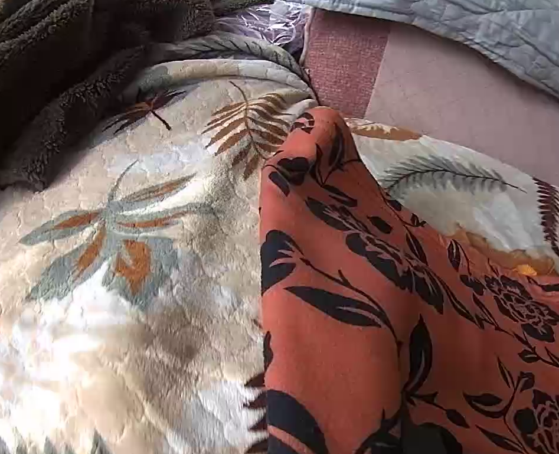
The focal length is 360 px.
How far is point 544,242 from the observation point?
0.355 meters

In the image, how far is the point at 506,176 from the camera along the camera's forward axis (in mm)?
445

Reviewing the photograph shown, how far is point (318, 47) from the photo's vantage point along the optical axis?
0.474 m

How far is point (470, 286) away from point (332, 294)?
0.154m

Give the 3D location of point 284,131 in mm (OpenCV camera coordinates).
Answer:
(3, -107, 397)

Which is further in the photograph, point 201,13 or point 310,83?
point 310,83

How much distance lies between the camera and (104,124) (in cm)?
35.1

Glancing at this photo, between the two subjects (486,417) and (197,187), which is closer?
(486,417)

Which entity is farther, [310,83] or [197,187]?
[310,83]

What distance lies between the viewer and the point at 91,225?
0.268m

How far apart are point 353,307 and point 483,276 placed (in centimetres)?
18.2

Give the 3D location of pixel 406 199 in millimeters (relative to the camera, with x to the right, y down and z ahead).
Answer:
(128, -31, 355)

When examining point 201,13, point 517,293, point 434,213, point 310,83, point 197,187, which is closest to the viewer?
point 517,293

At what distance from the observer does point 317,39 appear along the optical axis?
47.3 centimetres

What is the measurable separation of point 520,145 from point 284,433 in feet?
1.894

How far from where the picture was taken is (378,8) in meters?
0.358

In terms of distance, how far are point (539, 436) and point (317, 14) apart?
21.77 inches

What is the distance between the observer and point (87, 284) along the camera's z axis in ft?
0.752

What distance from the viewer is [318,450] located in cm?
7.4

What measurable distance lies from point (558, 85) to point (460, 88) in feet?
0.477

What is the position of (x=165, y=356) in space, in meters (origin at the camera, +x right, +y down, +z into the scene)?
(-0.070, 0.072, 0.197)

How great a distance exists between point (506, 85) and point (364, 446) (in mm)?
531

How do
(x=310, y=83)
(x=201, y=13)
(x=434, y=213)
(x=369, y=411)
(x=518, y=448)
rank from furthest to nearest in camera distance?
(x=310, y=83) → (x=201, y=13) → (x=434, y=213) → (x=518, y=448) → (x=369, y=411)
